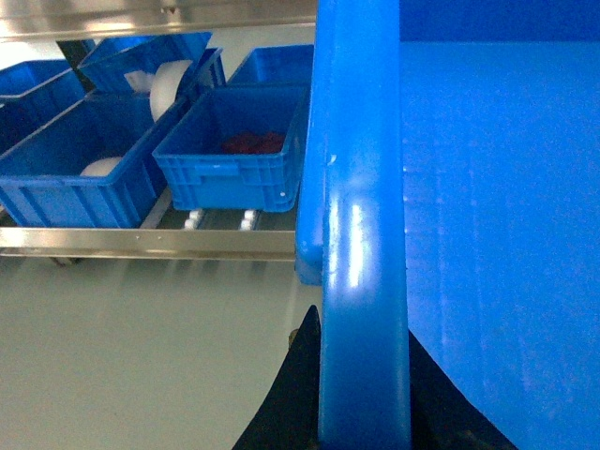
1. what's the gap in depth from the surface at (385, 360) to the surface at (411, 161)
(Unit: metres) No need to be exact.
The depth of the surface at (411, 161) exceeds that of the surface at (385, 360) by 0.20 metres.
2. Estimate the distance from the camera to the surface at (336, 308). (Unit: metres) No need to be exact.
The depth of the surface at (336, 308) is 0.07 metres.
3. Along the viewing direction, how far away is the surface at (165, 75) in metres? No need to be exact.
In camera coordinates, the surface at (165, 75) has a depth of 1.15 metres.
4. From the camera, how far is the surface at (382, 212) in metres? No need to be exact.
The distance from the camera to the surface at (382, 212) is 0.07 metres.
5. Give me the direct distance from the surface at (53, 190) to the surface at (377, 316). (Unit: metres) No need to be exact.
The vector from the surface at (53, 190) to the surface at (377, 316) has a length of 1.03 metres.
